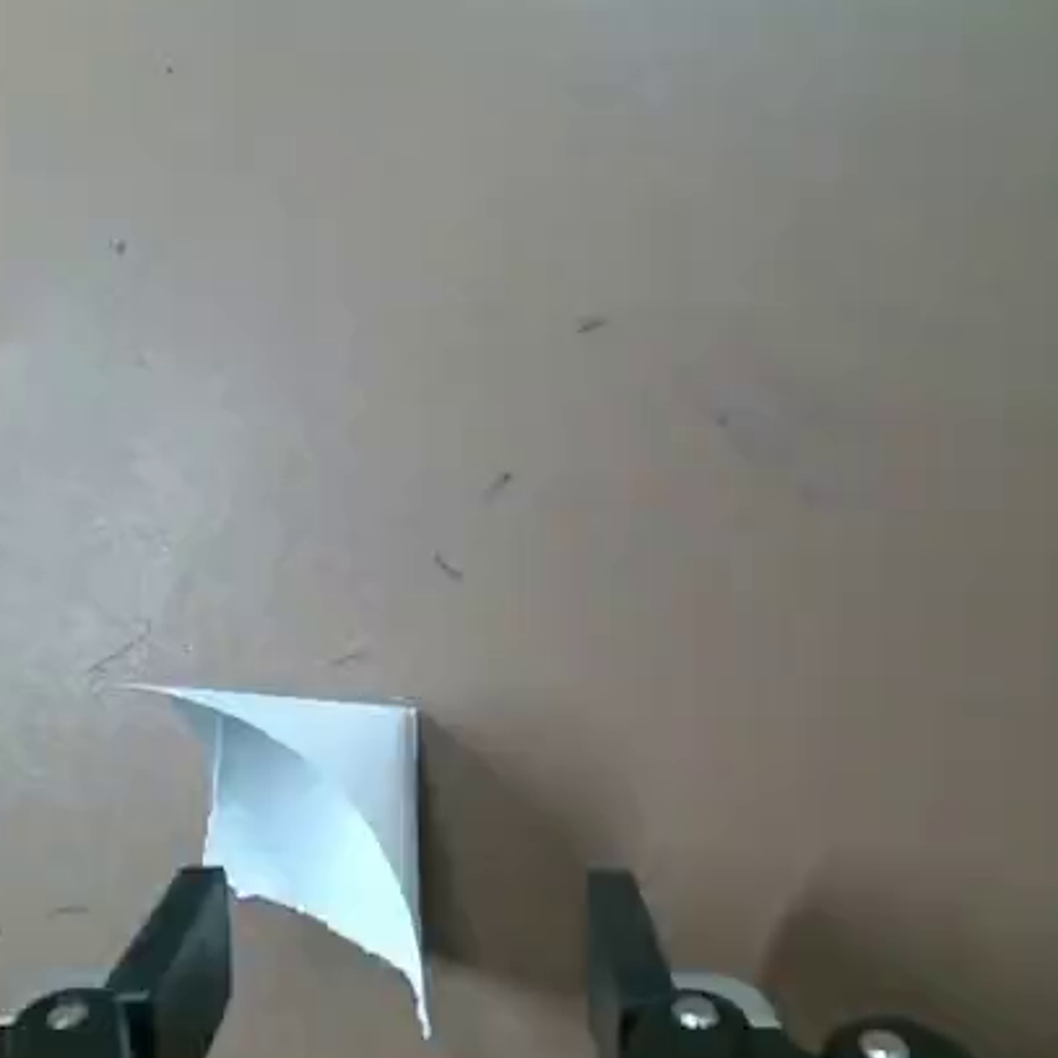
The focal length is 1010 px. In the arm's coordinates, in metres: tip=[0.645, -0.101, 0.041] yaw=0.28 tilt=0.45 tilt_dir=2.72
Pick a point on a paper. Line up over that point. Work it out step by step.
Paper: pixel (354, 864)
Going straight down, the gripper lands at: (484, 877)
Offset right in the image ≈ -0.022 m
Offset up in the image ≈ 0.002 m
Image right, in the arm's axes = (cos(yaw), sin(yaw)) = (cos(0.28), sin(0.28)) = (0.961, 0.276)
Image up, in the arm's axes = (-sin(yaw), cos(yaw)) = (-0.276, 0.961)
Move = offset right × image right + offset up × image up = -0.022 × (0.961, 0.276) + 0.002 × (-0.276, 0.961) = (-0.022, -0.004) m
Target = tip + move = (0.645, -0.101) + (-0.022, -0.004) = (0.623, -0.105) m
Distance to move = √((-0.022)² + (-0.004)²) = 0.022 m
Lined up before the move (within 0.02 m)? 0.022 ≥ 0.02, so no
